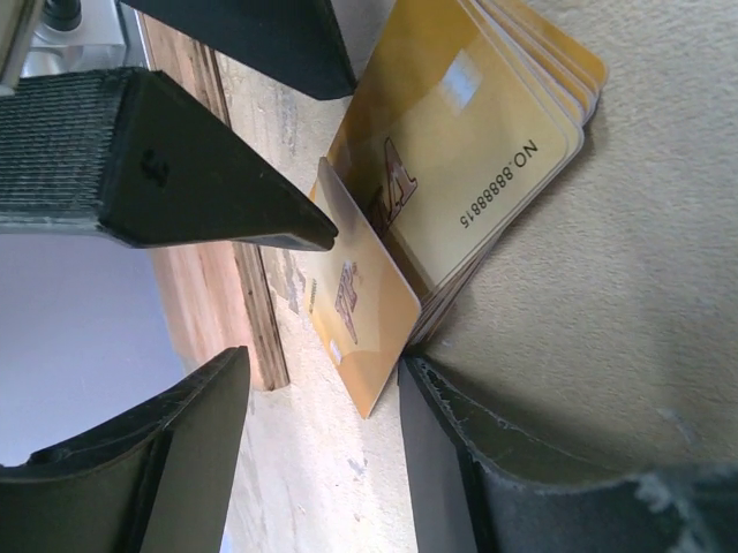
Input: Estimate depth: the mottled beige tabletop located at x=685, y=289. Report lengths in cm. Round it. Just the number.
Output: 8
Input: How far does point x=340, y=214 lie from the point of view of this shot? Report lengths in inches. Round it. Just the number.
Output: 6
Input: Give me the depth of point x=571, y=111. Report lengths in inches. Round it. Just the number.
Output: 3
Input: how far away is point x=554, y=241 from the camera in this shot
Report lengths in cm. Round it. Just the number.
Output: 10
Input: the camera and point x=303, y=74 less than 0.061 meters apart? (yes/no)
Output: no
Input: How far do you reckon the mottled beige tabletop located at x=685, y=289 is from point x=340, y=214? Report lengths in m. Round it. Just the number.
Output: 0.09
